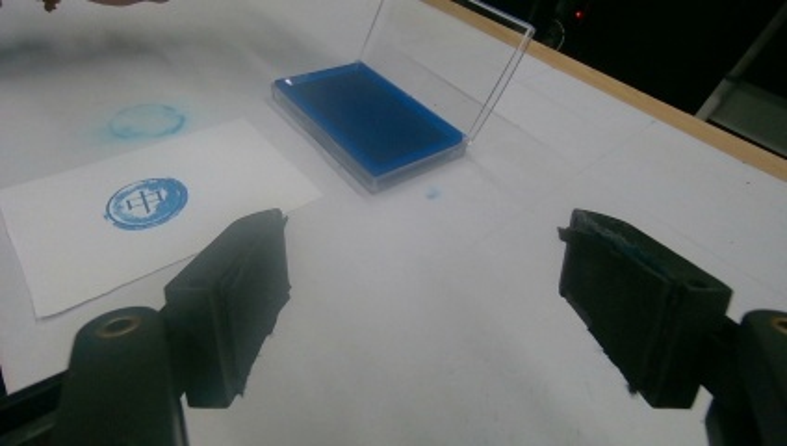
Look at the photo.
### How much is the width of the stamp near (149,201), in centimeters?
Approximately 4.2 centimetres

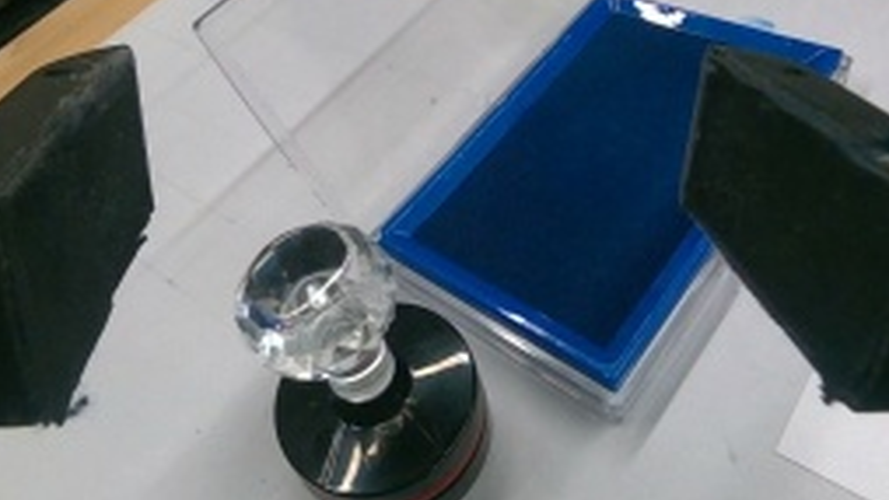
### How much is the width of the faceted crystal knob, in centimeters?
Approximately 3.2 centimetres

